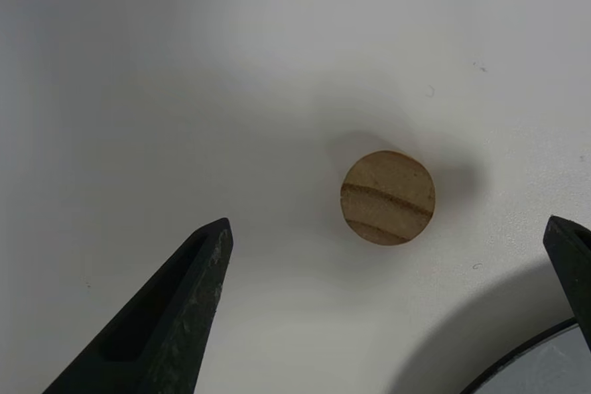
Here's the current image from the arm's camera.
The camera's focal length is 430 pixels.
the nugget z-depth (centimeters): 15.1
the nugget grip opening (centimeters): 3.4
